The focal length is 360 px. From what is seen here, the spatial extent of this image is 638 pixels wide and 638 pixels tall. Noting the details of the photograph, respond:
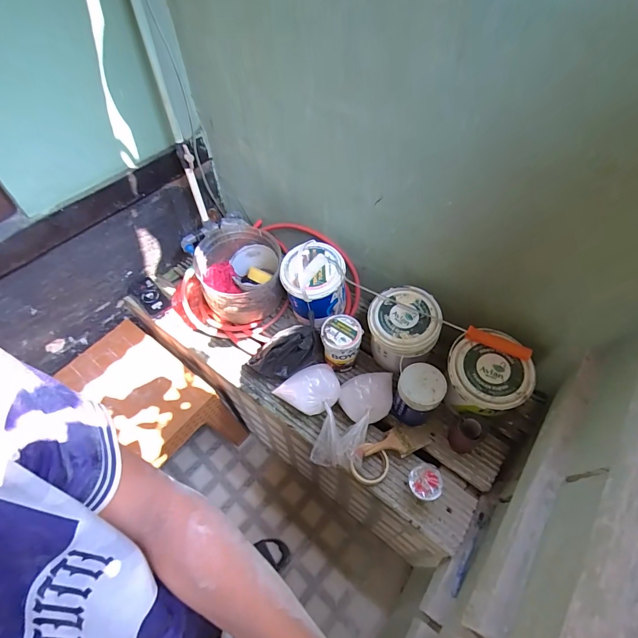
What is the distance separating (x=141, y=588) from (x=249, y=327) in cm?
83.7

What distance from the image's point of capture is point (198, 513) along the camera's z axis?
0.339 meters

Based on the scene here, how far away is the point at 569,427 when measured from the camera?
66.9cm

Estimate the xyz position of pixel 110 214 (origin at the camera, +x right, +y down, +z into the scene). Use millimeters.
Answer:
(-564, -284, 976)

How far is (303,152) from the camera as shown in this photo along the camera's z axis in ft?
3.410

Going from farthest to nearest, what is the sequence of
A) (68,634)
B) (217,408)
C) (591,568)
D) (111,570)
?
1. (217,408)
2. (591,568)
3. (111,570)
4. (68,634)

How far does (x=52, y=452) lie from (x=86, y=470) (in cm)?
3.7

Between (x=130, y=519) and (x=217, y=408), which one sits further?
(x=217, y=408)

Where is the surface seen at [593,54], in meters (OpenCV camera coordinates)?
(0.386, -0.372, 0.506)

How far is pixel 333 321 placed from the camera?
3.190ft

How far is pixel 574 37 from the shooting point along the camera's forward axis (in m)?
0.501

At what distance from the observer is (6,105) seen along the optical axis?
90.5 cm

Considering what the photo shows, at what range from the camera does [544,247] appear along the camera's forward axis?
0.745 m

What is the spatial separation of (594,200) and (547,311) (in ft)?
0.870

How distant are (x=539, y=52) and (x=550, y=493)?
715 millimetres

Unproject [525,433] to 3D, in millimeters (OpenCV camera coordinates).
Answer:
(532, 295, 928)

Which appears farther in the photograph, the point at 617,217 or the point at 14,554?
the point at 617,217

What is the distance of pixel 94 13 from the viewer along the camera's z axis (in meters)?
0.834

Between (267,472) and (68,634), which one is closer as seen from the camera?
(68,634)

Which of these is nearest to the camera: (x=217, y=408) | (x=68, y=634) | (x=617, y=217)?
(x=68, y=634)

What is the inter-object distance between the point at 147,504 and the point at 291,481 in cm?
117.0

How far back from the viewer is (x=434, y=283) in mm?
970

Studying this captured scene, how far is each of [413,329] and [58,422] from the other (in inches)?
29.67
